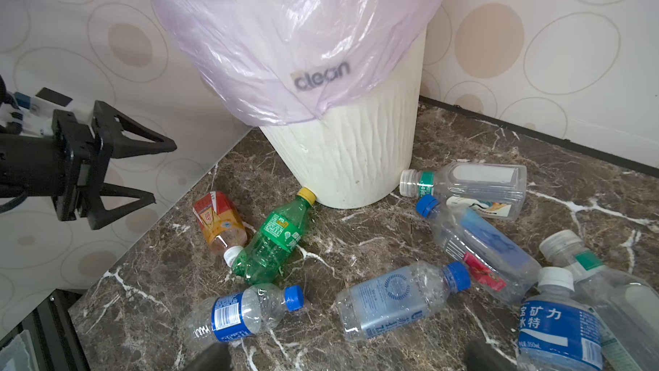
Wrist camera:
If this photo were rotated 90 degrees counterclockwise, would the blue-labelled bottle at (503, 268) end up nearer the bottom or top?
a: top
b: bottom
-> a
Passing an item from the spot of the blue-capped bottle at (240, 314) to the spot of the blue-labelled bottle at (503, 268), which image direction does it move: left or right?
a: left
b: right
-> b
